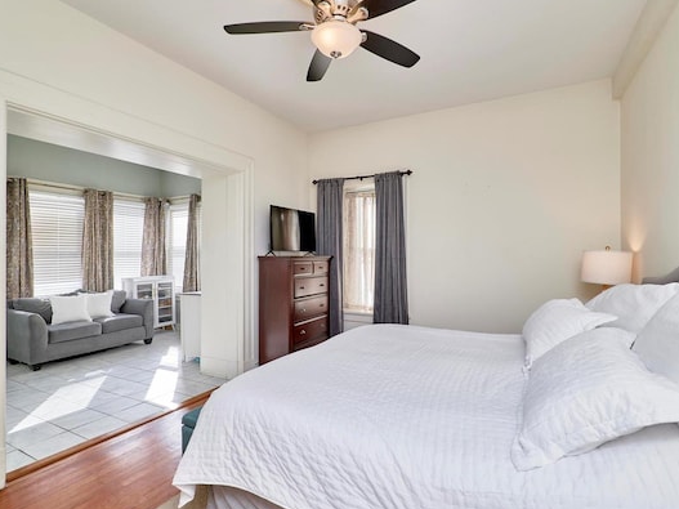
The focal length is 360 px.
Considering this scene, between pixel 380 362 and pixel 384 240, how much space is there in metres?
2.35

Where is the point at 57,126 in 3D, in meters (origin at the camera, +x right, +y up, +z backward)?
(-1.82, 0.82, -2.32)

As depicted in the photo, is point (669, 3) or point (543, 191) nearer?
point (669, 3)

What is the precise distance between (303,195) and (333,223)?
56 centimetres

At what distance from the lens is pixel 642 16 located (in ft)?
7.69

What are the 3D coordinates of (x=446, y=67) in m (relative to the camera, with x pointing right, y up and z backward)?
(0.88, 1.55, -3.00)

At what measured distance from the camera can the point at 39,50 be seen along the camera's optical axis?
7.02 feet

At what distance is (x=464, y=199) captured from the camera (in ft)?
12.3

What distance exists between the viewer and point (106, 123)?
2.46 metres

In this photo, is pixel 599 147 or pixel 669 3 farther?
pixel 599 147

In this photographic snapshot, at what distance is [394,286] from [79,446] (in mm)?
2970

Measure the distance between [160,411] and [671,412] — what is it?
10.1 feet

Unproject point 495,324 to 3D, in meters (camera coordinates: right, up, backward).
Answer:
(1.54, -0.69, -3.59)

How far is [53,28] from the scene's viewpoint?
220 centimetres

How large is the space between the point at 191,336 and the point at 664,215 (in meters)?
4.41

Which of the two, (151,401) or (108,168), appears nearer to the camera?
(151,401)

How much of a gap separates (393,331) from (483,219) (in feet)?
5.83

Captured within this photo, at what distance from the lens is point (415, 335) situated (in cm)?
249

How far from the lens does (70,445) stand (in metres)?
2.33

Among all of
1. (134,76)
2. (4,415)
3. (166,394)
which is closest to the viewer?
(4,415)

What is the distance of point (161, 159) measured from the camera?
120 inches

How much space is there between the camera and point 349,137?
173 inches

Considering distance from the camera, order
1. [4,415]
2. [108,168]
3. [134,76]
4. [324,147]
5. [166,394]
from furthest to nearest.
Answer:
1. [108,168]
2. [324,147]
3. [166,394]
4. [134,76]
5. [4,415]
